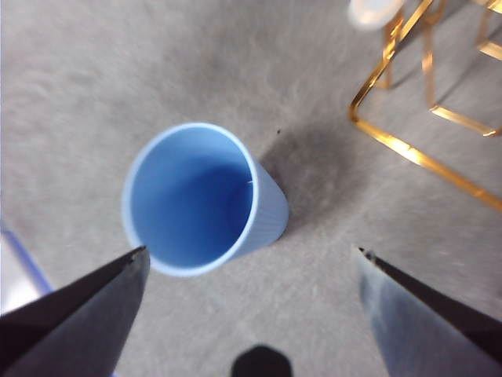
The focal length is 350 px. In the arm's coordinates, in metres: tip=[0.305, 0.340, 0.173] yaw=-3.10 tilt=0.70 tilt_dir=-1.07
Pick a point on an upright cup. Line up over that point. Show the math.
Upright cup: at (200, 200)
Spot straight below the gripper: (326, 274)
Offset right in the picture ≈ -0.087 m
Offset up in the picture ≈ 0.053 m
Picture right, in the arm's axes = (cos(yaw), sin(yaw)) = (cos(-3.10), sin(-3.10)) = (-0.999, -0.042)
Picture up, in the arm's axes = (-sin(yaw), cos(yaw)) = (0.042, -0.999)
Move = offset right × picture right + offset up × picture up = -0.087 × (-0.999, -0.042) + 0.053 × (0.042, -0.999) = (0.089, -0.049) m
New position = tip + move = (0.305, 0.340) + (0.089, -0.049) = (0.394, 0.291) m
Distance to move = √(0.089² + (-0.049)²) = 0.102 m
Already lined up (within 0.02 m)? 0.102 ≥ 0.02, so no
